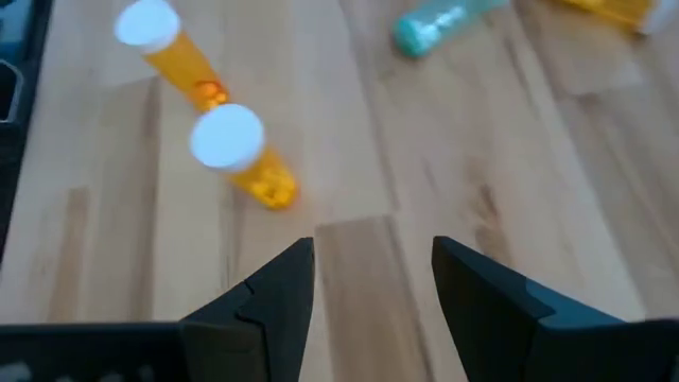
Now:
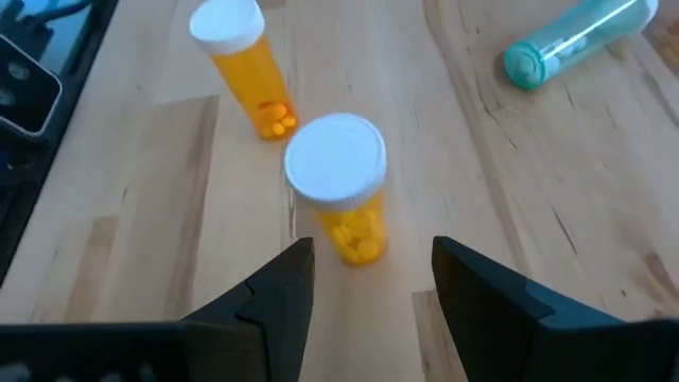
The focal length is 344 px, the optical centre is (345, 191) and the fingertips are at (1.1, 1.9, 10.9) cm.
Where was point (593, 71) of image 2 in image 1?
[469, 38]
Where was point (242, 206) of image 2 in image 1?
[188, 170]
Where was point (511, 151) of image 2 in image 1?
[396, 112]
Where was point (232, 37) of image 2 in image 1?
[155, 39]
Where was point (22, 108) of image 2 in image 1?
out of view
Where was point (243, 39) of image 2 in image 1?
[165, 40]
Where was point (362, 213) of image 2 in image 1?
[261, 171]
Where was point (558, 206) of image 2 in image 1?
[427, 156]
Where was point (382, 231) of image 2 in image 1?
[290, 183]
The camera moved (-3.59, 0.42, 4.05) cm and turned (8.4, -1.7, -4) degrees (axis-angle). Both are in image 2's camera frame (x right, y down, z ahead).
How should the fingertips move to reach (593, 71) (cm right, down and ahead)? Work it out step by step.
Match in image 1: (469, 38)
Lens distortion: small
Without the rotation = (469, 38) rotated by (-8.4, 1.7, 4) degrees = (482, 103)
Shift in x = 482 - 593 = -111 px
Pixels from centre = 482 - 345 = 137 px
Depth = (focal length * move right - pixels from centre * move ahead) / shift = (344 * (-3.59) - 137 * 4.05) / (-111) = (-1234.96 - 554.85) / (-111) = -1789.81 / (-111) = 16.1 cm
Right of the camera ≈ 11.8 cm
Down from the camera ≈ -5.6 cm
From the fingertips = (right, down, depth) - fingertips = (11.8, -5.6, 16.1) - (1.1, 1.9, 10.9) = (10.7, -7.5, 5.2) cm
Between the fingers? no
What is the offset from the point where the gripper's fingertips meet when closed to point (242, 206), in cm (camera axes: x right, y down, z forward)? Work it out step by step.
Match in image 1: (188, 170)
Lens distortion: small
Without the rotation = (188, 170) rotated by (-8.4, 1.7, 4) degrees = (200, 210)
Shift in x = 200 - 242 = -42 px
Pixels from centre = 200 - 345 = -145 px
Depth = (focal length * move right - pixels from centre * move ahead) / shift = (344 * (-3.59) - (-145) * 4.05) / (-42) = (-1234.96 - (-587.25)) / (-42) = -647.71 / (-42) = 15.4 cm
Right of the camera = (x - centre x) * depth / focal length = (242 - 345) * 15.4 / 344 = -4.6 cm
Down from the camera = (y - centre y) * depth / focal length = (206 - 191) * 15.4 / 344 = 0.7 cm
From the fingertips = (right, down, depth) - fingertips = (-4.6, 0.7, 15.4) - (1.1, 1.9, 10.9) = (-5.7, -1.2, 4.5) cm
Between the fingers? no
